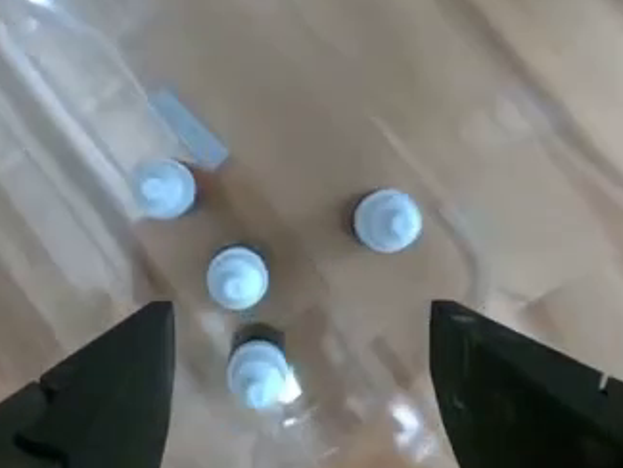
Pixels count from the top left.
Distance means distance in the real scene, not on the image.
How far from the point at (326, 397) is the point at (209, 321)? 4.9 cm
Work out how far the point at (192, 422) is from the camera's viewpoint. 21.7 cm
Camera distance of the point at (275, 37)? 21.1 cm
